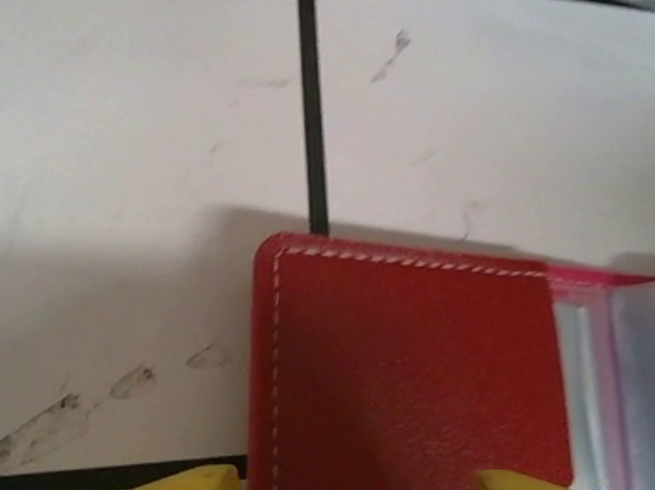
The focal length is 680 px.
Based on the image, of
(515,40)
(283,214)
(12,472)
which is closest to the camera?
(12,472)

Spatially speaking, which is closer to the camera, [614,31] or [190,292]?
[190,292]

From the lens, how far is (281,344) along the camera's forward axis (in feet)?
0.34

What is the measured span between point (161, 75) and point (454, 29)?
0.06 meters

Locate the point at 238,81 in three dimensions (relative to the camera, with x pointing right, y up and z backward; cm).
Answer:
(-1.7, 3.1, -12.9)

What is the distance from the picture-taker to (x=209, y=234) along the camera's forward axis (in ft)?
0.40

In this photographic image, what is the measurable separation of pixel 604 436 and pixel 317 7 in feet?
0.34

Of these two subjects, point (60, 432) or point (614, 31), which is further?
point (614, 31)

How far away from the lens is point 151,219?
11.9 centimetres

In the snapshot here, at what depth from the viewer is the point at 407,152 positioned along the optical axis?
0.446 ft

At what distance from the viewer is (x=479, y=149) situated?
5.55 inches

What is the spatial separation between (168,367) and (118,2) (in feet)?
0.22

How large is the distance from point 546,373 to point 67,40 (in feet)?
0.34

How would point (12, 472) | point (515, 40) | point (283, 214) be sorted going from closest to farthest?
point (12, 472)
point (283, 214)
point (515, 40)

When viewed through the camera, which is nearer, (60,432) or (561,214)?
(60,432)

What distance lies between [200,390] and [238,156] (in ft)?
0.14

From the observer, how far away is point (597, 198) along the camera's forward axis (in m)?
0.15

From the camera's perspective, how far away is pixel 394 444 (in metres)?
0.11

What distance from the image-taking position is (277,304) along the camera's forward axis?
0.347 feet

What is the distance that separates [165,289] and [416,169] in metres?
0.05

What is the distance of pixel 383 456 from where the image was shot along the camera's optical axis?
105mm

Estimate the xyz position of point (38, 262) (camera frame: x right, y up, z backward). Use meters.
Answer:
(-0.047, -0.003, -0.112)

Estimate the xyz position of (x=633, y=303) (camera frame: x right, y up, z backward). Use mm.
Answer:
(65, -12, -140)
